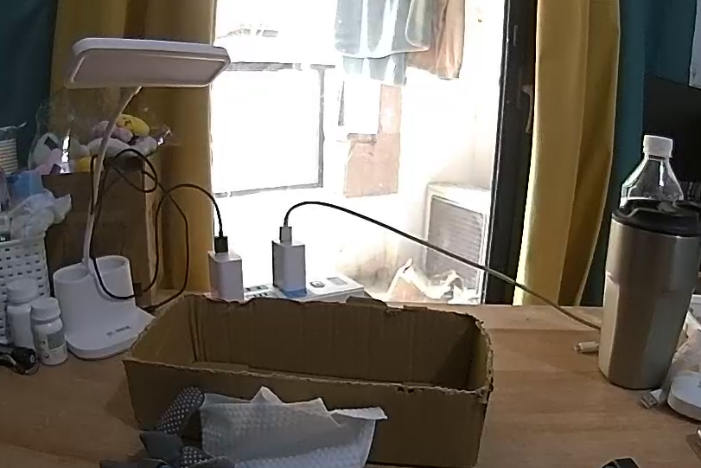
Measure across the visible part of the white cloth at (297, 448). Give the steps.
True span ≈ 10.7 cm
Edge pixels: (202, 431), (366, 461)
Span in pixels = √((366 − 202)² + (461 − 431)²) = 167 px
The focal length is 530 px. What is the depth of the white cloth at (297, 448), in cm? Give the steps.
Depth = focal length × true span ÷ span in pixels = 530 × 10.7 ÷ 167 = 34.0 cm
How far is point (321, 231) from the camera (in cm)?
228.0
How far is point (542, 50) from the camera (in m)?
0.968
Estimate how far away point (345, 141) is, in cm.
197.3
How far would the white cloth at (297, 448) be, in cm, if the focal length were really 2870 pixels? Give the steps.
Depth = focal length × true span ÷ span in pixels = 2870 × 10.7 ÷ 167 = 183.9 cm
